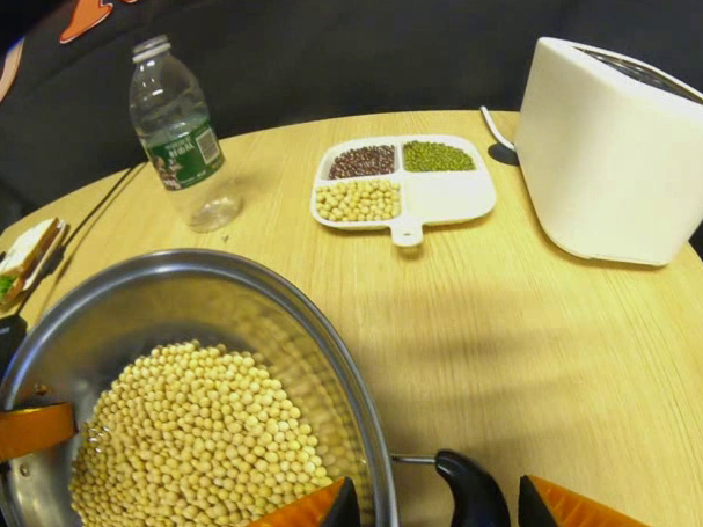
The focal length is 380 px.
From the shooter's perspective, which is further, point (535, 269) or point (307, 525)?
point (535, 269)

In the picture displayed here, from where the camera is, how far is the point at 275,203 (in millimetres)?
352

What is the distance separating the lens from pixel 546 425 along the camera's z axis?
0.527 ft

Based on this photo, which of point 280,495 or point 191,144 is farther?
point 191,144

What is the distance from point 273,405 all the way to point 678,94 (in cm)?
33.6

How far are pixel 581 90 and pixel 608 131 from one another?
3.8 cm

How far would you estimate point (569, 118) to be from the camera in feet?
0.650

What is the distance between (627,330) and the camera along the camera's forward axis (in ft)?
0.628

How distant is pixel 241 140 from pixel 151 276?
1.210 ft

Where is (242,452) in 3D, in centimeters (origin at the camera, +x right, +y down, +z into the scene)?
(-6.4, 10.9, 17.0)

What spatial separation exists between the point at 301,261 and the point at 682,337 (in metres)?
0.293

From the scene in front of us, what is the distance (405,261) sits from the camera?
265 mm

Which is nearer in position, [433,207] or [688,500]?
[688,500]

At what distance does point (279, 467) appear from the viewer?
0.536 ft

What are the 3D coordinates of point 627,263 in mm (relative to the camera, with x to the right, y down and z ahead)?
(212, -9, 232)

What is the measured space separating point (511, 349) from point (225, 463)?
0.601 feet

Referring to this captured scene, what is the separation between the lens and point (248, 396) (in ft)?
0.638

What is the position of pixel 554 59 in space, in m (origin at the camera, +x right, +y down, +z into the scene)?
(0.136, -0.188, 0.213)

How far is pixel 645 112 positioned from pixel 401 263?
0.651 feet

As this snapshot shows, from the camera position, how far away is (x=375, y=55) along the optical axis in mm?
472

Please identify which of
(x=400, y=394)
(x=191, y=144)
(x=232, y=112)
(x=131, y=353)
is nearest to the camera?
(x=400, y=394)

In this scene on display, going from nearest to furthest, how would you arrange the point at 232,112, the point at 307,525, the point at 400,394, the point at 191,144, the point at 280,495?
the point at 307,525 → the point at 280,495 → the point at 400,394 → the point at 191,144 → the point at 232,112

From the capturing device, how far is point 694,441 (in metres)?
0.124
